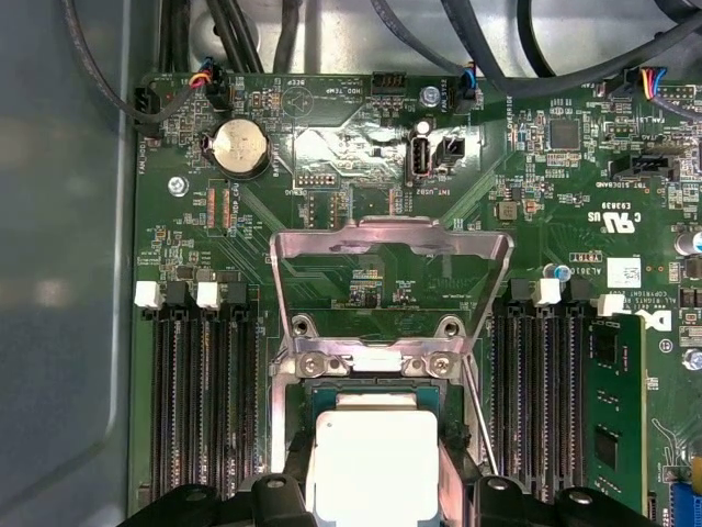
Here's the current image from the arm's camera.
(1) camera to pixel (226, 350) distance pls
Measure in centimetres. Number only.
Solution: 15.8
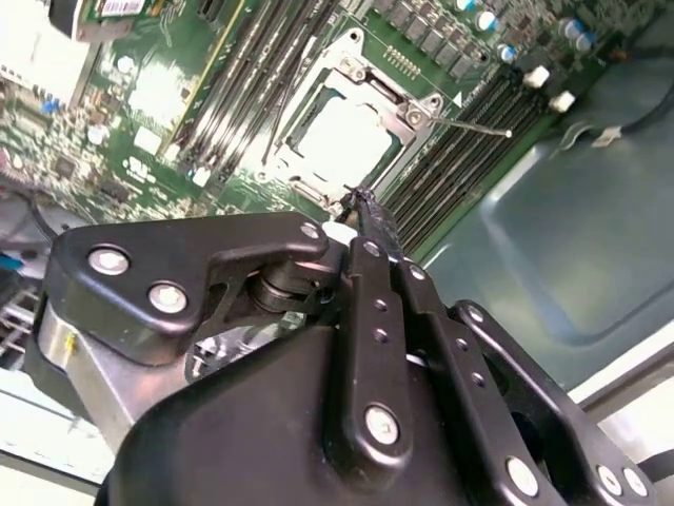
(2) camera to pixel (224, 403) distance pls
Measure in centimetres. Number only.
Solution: 6.5
